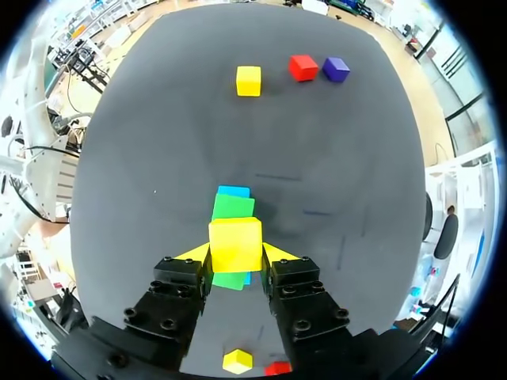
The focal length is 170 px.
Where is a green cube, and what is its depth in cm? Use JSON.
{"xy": [230, 206], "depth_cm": 12.5}
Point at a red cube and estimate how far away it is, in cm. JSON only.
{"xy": [303, 67], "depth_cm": 17.5}
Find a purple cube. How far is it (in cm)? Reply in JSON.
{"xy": [335, 69], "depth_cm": 17.7}
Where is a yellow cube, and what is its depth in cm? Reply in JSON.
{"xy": [247, 74], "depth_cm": 17.5}
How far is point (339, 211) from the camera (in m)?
0.177
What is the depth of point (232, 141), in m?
0.194
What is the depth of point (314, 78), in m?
0.204
